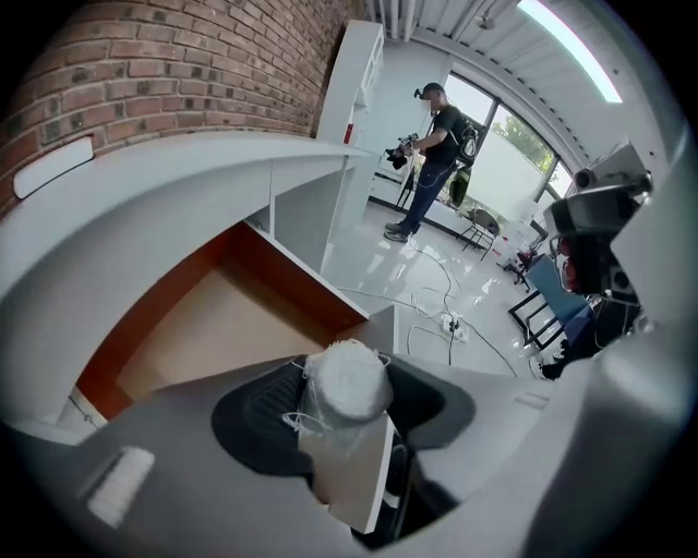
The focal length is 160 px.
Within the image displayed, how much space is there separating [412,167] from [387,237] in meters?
1.540

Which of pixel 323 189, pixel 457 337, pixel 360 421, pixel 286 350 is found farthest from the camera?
pixel 457 337

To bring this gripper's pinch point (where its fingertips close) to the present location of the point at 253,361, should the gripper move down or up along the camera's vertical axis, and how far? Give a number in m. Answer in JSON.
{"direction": "down", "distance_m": 0.075}

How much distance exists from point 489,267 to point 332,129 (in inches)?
111.23

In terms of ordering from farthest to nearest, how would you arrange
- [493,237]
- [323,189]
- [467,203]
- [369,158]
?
[467,203] > [493,237] > [369,158] > [323,189]

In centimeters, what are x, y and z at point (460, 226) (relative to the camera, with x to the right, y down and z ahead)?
(207.0, -91.1, 253.0)

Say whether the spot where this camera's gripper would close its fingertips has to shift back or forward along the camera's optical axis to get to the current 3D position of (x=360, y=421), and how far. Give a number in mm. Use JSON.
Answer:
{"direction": "back", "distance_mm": 42}

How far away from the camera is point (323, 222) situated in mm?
767

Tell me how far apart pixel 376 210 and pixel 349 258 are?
1443 millimetres

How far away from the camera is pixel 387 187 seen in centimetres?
244.9

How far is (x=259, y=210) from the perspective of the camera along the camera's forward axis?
21.5 centimetres

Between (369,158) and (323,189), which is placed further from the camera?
(369,158)

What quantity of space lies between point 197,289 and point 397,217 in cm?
261.8

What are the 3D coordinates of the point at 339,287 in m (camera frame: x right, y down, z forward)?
(-0.036, 0.066, 1.039)

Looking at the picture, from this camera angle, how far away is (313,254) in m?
0.901

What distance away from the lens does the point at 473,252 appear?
2.374m

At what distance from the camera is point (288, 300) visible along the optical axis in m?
0.308

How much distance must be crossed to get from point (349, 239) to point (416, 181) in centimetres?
192.6

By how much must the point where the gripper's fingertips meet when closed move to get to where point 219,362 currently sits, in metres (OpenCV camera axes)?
(-0.184, 0.067, 0.072)

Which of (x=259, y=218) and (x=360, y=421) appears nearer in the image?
(x=360, y=421)

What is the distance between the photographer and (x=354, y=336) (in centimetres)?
28.4

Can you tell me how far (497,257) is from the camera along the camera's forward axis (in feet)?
7.633

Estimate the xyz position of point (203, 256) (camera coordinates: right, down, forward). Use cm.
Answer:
(-21.1, -3.0, 19.9)

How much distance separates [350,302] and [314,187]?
0.594m

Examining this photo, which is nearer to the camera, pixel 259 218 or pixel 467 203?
pixel 259 218

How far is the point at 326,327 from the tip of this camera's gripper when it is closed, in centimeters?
23.4

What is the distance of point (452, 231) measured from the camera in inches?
103.35
